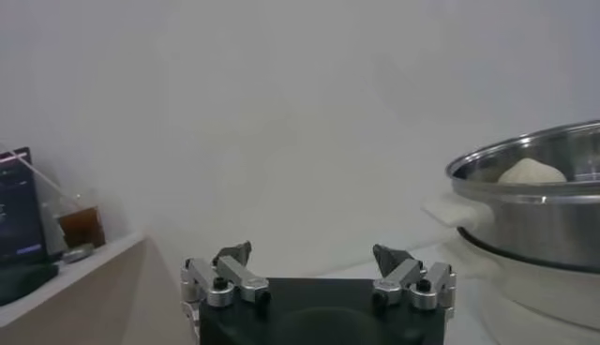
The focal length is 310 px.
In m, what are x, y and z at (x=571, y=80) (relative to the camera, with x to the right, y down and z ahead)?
(0.546, -0.189, 0.618)

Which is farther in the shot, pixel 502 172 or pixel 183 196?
pixel 183 196

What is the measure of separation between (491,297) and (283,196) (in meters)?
0.429

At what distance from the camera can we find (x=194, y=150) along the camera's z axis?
67.3 centimetres

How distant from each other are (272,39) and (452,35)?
366 mm

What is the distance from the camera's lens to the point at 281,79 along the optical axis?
645 millimetres

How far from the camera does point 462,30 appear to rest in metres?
0.617

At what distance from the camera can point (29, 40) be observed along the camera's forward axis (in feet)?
2.147

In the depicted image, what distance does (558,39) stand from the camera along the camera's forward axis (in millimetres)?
609

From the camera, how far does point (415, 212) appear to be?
26.49 inches

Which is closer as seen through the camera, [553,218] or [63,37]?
[553,218]

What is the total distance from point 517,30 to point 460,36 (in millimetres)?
112

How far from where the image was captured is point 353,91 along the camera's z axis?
0.643 meters

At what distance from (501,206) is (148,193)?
66.8cm

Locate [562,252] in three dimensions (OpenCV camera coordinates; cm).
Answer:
(22.3, 6.7, 26.0)

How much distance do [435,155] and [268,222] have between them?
390 mm

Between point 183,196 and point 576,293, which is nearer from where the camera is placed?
point 576,293

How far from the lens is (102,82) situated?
0.660 metres

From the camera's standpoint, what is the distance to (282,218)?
0.687 m

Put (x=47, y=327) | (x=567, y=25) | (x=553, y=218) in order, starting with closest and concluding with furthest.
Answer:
(x=553, y=218) < (x=567, y=25) < (x=47, y=327)

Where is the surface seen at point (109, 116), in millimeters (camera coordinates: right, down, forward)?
(-421, -125, 670)

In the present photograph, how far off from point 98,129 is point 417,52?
2.306 feet

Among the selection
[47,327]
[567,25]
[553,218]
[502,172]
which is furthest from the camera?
[47,327]
